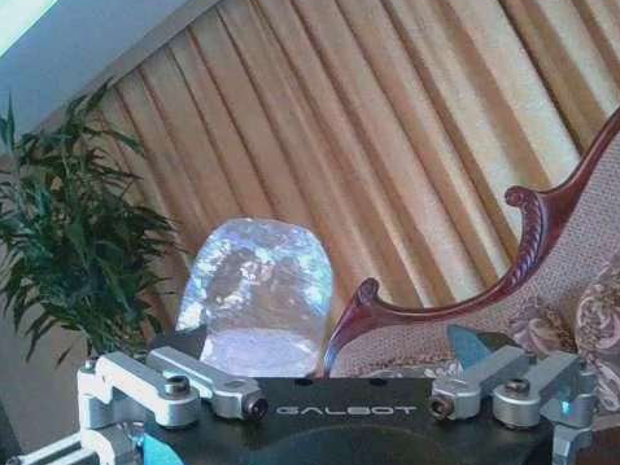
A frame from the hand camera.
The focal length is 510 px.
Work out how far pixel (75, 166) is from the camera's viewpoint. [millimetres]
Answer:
2081 millimetres
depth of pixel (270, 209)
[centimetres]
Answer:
242.2 centimetres
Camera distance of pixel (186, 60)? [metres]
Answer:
2.517 metres
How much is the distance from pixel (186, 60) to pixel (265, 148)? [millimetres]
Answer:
631 millimetres
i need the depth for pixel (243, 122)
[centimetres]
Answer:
243.9 centimetres
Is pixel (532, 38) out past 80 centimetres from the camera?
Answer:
yes
